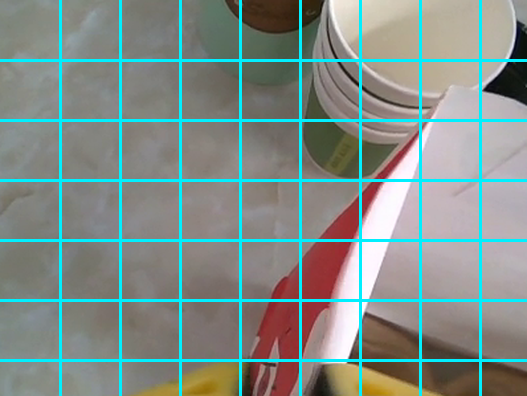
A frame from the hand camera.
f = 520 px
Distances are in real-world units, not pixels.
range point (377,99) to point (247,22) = 4.8 inches.
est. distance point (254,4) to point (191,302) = 7.4 inches.
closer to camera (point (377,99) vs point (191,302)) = Point (377,99).
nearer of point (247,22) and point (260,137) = Point (247,22).
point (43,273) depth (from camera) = 13.2 inches.
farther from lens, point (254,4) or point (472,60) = Point (254,4).
